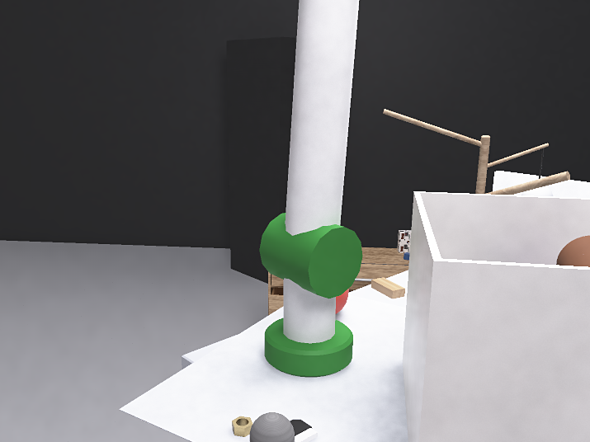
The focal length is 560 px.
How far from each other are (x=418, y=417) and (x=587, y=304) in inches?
6.24

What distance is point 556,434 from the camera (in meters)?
0.430

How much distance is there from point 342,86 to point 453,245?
8.89 inches

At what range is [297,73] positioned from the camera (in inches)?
24.83

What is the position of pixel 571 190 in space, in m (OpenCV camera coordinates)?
(0.553, -0.060, 1.135)

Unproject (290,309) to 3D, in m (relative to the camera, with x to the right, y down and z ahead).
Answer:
(-0.006, 0.108, 0.682)

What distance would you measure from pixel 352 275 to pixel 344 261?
25 millimetres

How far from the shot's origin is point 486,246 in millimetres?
658

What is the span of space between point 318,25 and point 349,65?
2.20 inches

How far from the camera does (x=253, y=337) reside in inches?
30.38

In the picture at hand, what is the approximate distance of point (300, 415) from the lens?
596mm

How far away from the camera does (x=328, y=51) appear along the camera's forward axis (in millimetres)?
607

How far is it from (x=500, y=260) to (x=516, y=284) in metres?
0.265

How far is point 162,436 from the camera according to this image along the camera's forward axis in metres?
2.057

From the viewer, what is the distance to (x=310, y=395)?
0.634 metres

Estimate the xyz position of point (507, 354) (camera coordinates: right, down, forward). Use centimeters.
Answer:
(15.9, 9.9, 42.0)

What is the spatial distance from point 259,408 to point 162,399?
0.111m

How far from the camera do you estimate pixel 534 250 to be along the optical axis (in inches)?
25.60
